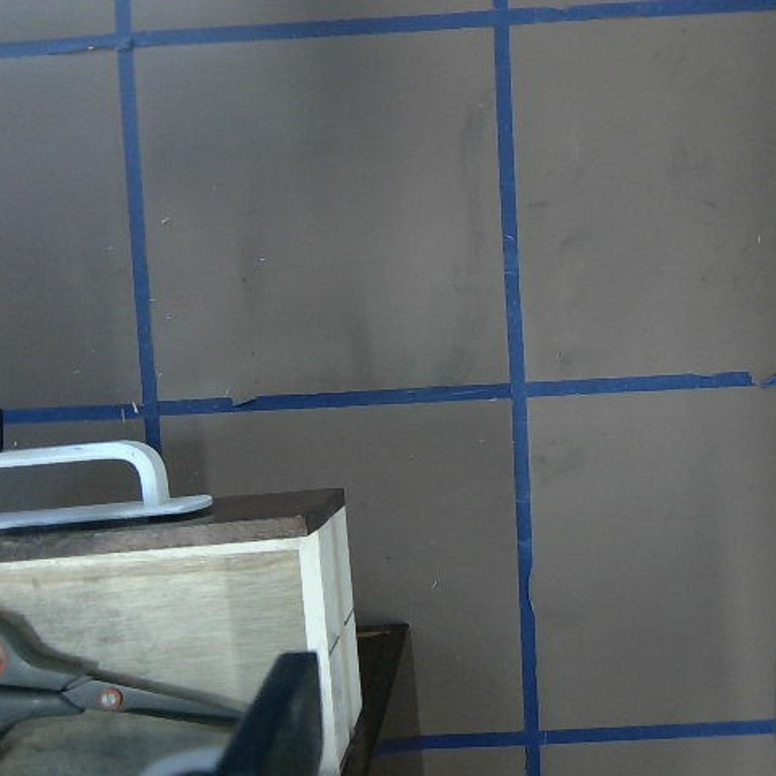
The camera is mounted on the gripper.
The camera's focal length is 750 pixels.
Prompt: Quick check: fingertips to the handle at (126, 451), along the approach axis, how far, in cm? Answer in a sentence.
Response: That'd be 22.6 centimetres.

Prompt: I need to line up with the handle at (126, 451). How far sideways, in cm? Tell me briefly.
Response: Something like 20.0 centimetres left.

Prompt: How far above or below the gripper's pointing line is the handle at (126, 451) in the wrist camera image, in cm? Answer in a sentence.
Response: Moving 0.3 centimetres up aligns it.

